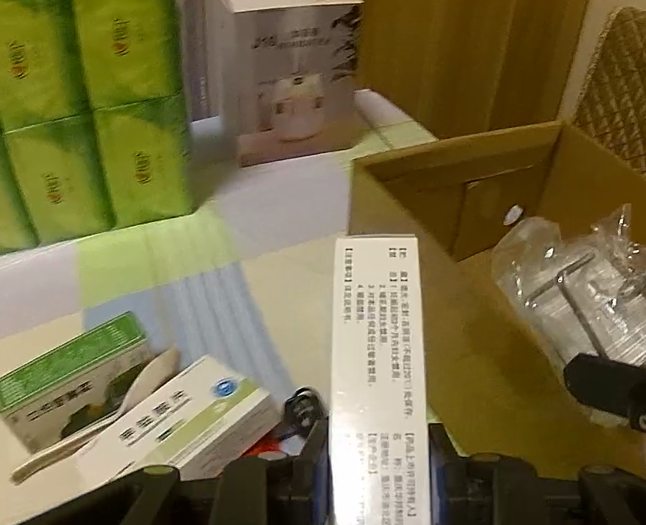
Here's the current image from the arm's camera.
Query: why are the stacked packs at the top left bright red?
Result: they're not red, they're green
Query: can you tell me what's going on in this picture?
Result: a gripper is holding a white box with printed text over a table covered with a patterned cloth, with an open cardboard box, green packs and some smaller boxes around it.
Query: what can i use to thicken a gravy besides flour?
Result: a cornstarch slurry
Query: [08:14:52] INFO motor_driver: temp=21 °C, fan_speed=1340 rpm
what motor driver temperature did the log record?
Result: the log recorded a motor driver temperature of 21 °c.
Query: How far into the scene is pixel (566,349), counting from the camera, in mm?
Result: approx. 149 mm
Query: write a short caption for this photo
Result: a gripper holds up a white printed box above a cluttered table.
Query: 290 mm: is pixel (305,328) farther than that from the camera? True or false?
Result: true
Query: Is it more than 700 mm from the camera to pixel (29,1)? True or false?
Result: false
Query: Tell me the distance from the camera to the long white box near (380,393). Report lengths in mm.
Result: approx. 106 mm
